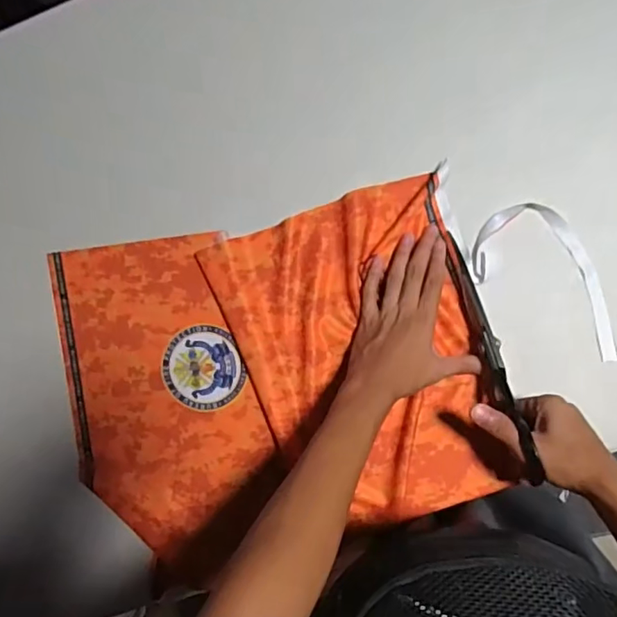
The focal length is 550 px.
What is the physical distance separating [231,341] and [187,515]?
0.609 feet

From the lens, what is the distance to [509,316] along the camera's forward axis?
0.541 meters

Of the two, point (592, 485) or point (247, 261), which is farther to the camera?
point (247, 261)

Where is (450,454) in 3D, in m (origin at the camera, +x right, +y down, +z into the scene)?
(0.143, 0.149, 0.533)

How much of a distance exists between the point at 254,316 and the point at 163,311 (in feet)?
0.314

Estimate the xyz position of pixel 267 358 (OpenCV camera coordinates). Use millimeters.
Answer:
(-41, 54, 552)

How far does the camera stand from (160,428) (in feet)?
1.848

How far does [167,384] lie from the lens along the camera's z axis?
0.565m

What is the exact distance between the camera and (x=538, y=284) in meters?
0.537

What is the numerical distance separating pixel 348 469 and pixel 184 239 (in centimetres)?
29.9

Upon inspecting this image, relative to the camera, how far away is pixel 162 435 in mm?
563

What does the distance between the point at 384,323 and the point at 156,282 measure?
0.237 meters

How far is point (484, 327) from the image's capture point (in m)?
0.510

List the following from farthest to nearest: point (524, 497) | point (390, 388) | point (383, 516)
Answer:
point (524, 497) → point (383, 516) → point (390, 388)

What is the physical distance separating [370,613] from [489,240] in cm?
36.0

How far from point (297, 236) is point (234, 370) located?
0.150m

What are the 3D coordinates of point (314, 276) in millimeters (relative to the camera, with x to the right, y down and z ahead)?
(7, -28, 558)

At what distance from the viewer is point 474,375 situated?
1.740 feet

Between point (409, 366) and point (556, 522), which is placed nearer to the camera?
point (409, 366)

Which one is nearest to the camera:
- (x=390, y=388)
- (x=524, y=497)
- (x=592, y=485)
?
(x=592, y=485)

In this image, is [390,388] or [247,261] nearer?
[390,388]

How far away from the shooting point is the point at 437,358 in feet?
1.685

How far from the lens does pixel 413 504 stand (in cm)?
52.8
